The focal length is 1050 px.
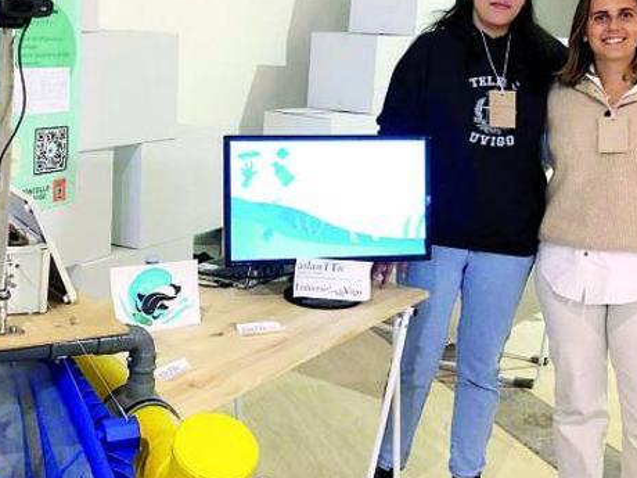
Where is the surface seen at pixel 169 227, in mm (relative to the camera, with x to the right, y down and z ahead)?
(-539, -40, 3769)

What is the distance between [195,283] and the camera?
6.71 feet

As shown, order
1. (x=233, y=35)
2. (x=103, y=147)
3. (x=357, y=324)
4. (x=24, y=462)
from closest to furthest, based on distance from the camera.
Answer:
(x=24, y=462) < (x=357, y=324) < (x=103, y=147) < (x=233, y=35)

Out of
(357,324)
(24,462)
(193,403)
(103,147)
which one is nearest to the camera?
(24,462)

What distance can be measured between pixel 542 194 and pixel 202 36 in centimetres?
298

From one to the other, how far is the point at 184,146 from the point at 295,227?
5.40 feet

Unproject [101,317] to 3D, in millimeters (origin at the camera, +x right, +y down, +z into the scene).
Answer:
(-284, 103, 1355)

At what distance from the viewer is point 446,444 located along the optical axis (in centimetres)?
323

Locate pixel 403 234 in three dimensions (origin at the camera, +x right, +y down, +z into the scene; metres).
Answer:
(0.19, -0.01, 2.34)

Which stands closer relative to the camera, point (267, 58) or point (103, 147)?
point (103, 147)

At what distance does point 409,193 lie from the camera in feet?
7.66

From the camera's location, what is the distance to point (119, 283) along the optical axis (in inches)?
76.7

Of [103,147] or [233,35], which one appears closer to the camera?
[103,147]

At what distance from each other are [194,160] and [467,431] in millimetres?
1674

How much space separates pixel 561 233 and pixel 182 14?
297 centimetres

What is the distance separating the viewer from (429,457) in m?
3.11

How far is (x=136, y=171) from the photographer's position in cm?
357

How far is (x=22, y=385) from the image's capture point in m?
1.26

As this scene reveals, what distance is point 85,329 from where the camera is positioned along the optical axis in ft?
4.25

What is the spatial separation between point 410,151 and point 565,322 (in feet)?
1.76

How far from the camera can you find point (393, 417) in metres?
2.58

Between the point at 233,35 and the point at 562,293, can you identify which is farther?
the point at 233,35

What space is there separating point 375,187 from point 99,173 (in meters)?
1.28
